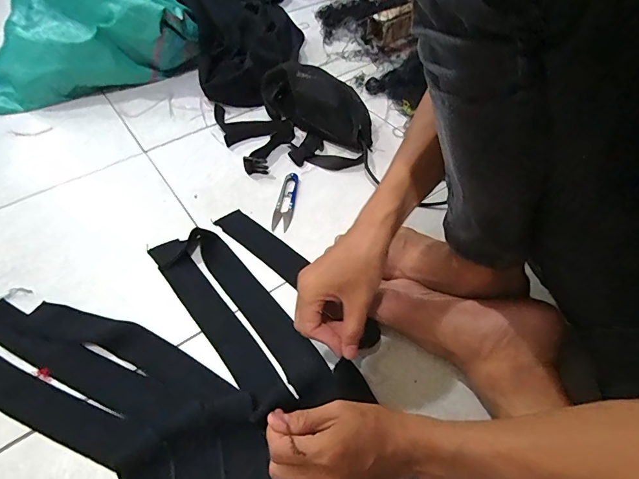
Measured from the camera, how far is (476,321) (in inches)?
15.73

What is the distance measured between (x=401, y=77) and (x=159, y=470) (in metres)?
0.75

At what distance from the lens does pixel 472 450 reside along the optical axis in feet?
0.99

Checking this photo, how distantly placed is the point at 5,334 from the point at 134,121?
0.46 meters

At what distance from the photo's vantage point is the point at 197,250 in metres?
0.56

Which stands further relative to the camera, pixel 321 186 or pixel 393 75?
pixel 393 75

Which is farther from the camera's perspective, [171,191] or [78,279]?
[171,191]

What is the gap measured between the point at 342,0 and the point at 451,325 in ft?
3.32

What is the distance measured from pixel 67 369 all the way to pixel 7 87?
685 millimetres

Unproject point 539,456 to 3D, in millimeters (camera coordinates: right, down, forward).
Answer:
(153, 150, 270)

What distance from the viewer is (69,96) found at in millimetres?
847

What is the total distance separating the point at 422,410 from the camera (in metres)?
0.41

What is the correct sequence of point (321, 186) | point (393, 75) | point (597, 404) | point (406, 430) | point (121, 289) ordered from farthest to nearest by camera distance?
point (393, 75) → point (321, 186) → point (121, 289) → point (406, 430) → point (597, 404)

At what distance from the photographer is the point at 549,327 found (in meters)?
0.39

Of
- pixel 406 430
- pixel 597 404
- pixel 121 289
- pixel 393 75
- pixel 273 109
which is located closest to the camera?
pixel 597 404

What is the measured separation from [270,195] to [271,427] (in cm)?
36.6

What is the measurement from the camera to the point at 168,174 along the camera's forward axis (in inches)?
26.78

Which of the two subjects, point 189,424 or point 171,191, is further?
point 171,191

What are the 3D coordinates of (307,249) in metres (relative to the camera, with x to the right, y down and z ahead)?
(-0.016, 0.014, 0.552)

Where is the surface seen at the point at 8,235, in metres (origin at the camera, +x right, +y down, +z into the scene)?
(-0.463, -0.006, 0.604)

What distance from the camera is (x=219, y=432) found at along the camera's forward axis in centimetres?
38.4

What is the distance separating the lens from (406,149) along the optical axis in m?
0.41

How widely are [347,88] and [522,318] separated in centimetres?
49.8
